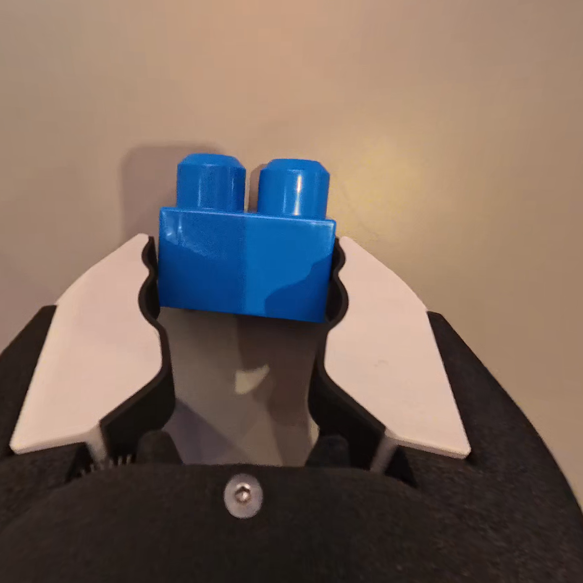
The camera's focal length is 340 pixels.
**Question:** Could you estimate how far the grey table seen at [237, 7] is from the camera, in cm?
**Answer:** Approximately 12.3 cm

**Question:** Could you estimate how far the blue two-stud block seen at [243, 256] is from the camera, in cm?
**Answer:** Approximately 11.9 cm

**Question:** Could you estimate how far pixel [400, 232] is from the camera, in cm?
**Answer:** Approximately 15.3 cm

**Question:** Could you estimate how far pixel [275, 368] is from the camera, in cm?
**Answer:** Approximately 16.9 cm

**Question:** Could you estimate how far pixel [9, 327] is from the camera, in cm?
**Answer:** Approximately 15.5 cm

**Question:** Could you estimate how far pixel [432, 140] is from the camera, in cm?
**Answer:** Approximately 14.3 cm

